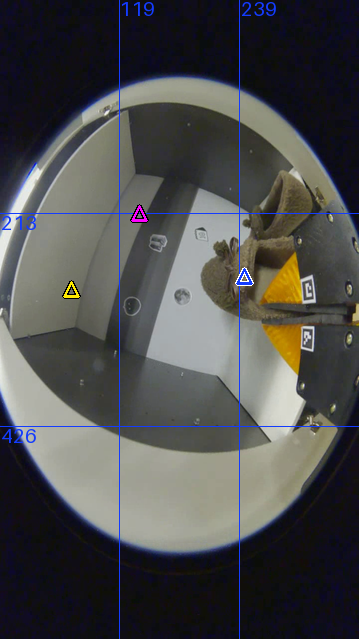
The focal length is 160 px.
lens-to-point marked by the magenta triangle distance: 37 cm
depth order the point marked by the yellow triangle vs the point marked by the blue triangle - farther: The point marked by the yellow triangle
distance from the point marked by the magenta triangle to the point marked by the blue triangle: 41 cm
